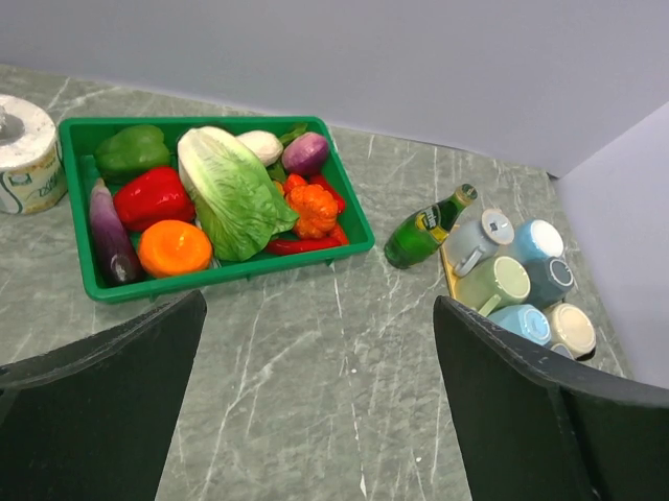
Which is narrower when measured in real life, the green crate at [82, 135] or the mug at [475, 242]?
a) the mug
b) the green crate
a
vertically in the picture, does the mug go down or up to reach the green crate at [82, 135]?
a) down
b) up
b
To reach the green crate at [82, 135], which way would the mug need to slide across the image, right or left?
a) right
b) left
b
